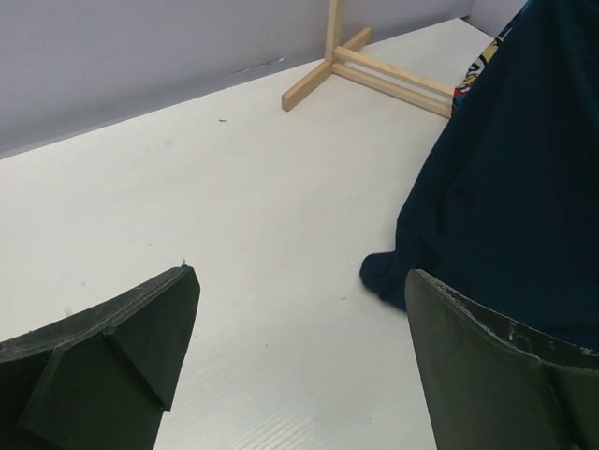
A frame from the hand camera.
Operator: How far from the camera would you say the surface at (325, 31) is, in cm?
Robot: The distance between the lens and the surface at (325, 31) is 70.7 centimeters.
Operator: Which is the far one, the surface at (362, 84) or the surface at (39, 423)?
Robot: In terms of distance to the camera, between the surface at (362, 84) and the surface at (39, 423) the larger belongs to the surface at (362, 84).
Operator: From this vantage point, how far off is the surface at (439, 101), in cm?
Robot: The surface at (439, 101) is at a depth of 60.7 centimeters.
